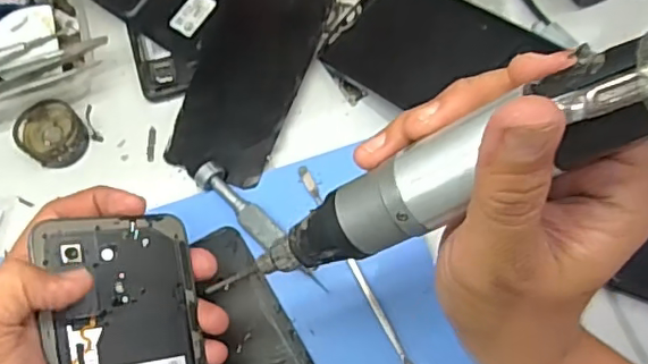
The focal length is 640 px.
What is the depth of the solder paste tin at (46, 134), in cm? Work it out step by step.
Endpoints: (11, 133), (90, 133)
Real size ~ 5.2 cm
Size in the image = 90 - 11 = 79 px
Depth = focal length * real size / size in the image = 640 * 5.2 / 79 = 42.1 cm
